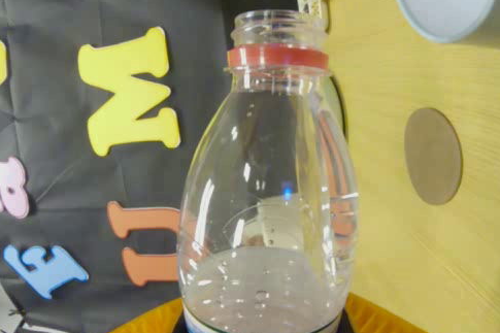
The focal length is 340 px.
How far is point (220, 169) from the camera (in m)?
0.101
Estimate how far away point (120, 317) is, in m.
1.110
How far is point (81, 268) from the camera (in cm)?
106.7
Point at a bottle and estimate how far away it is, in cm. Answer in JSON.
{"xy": [267, 229], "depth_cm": 9.7}
